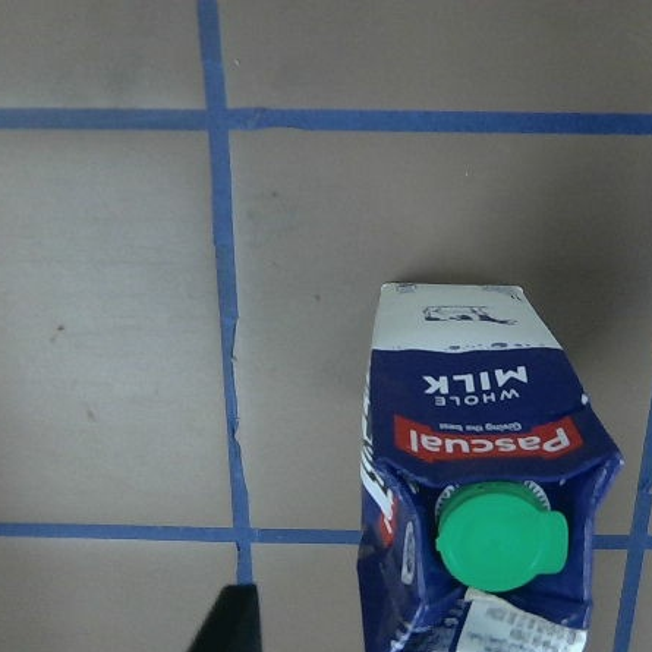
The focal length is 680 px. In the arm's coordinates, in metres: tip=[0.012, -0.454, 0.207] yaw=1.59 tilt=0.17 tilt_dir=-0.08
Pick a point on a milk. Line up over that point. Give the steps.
Milk: at (478, 513)
Where the gripper would land: (452, 536)
Offset right in the image ≈ 0.007 m
Offset up in the image ≈ 0.007 m
Image right, in the arm's axes = (cos(yaw), sin(yaw)) = (cos(1.59), sin(1.59)) = (-0.019, 1.000)
Image up, in the arm's axes = (-sin(yaw), cos(yaw)) = (-1.000, -0.019)
Move = offset right · image right + offset up · image up = 0.007 · (-0.019, 1.000) + 0.007 · (-1.000, -0.019) = (-0.007, 0.007) m
New position = tip + move = (0.012, -0.454) + (-0.007, 0.007) = (0.005, -0.447) m
Length of the move = √((-0.007)² + 0.007²) = 0.010 m
Lined up before moving (within 0.02 m)? 0.010 < 0.02, so yes
